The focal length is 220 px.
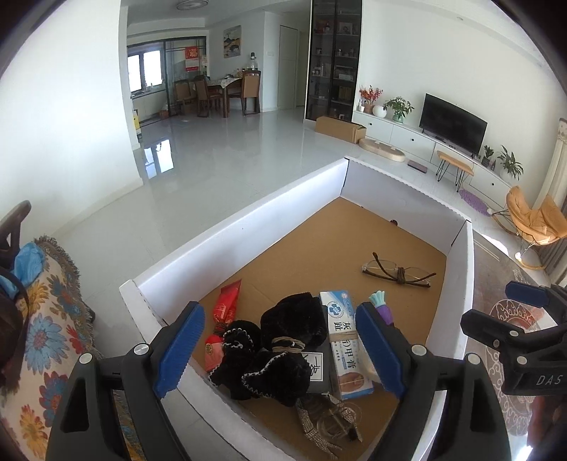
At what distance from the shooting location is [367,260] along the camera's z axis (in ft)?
1.115

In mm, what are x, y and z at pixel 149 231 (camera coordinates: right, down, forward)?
(-778, -93, 1152)

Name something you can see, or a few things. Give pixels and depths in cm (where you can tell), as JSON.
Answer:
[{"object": "red packet", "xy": [225, 310], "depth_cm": 23.7}, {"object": "white-walled cardboard box", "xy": [248, 226], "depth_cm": 27.5}, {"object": "floral cloth", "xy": [45, 340]}, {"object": "sparkly strap", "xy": [308, 423], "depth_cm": 15.2}]

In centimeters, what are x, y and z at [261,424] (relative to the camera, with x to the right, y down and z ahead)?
(-1.7, 17.7, 16.4)

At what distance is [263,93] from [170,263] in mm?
4360

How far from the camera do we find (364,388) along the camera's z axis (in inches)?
7.12

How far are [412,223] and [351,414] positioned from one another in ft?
1.221

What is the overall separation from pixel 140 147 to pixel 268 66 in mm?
2753

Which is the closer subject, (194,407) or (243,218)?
(194,407)

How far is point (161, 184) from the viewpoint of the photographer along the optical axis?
1561mm

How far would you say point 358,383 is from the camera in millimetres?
185

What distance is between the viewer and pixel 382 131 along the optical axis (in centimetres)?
232.0

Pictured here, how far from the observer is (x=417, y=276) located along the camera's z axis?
315 millimetres

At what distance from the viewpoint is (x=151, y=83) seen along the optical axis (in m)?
3.172

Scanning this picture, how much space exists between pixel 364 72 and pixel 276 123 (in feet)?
5.136

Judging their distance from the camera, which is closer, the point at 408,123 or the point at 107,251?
the point at 107,251

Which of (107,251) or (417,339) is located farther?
(107,251)

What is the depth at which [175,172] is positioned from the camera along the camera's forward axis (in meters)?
1.719
